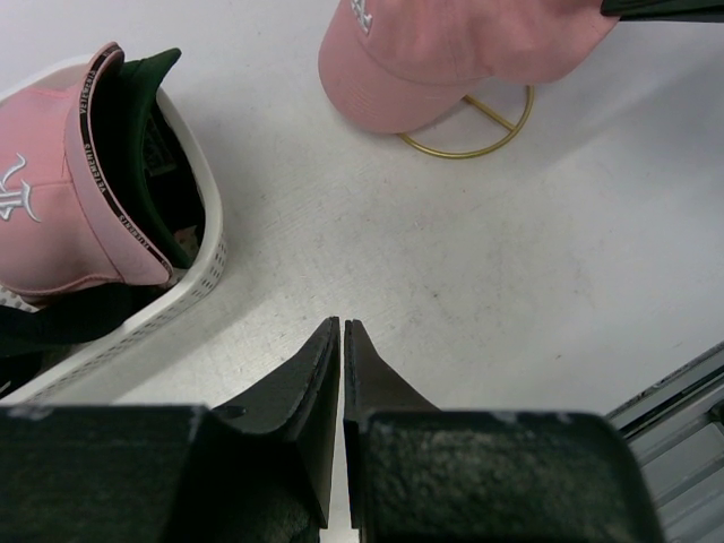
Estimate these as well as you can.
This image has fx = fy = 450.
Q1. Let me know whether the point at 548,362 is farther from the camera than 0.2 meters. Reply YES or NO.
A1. YES

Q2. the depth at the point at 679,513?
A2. 33.4 centimeters

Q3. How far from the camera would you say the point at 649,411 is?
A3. 35.4 centimeters

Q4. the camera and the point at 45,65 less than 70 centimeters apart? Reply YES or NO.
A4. YES

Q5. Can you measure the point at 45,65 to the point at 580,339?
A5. 60.5 centimeters

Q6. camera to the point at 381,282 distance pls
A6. 39.3 centimeters

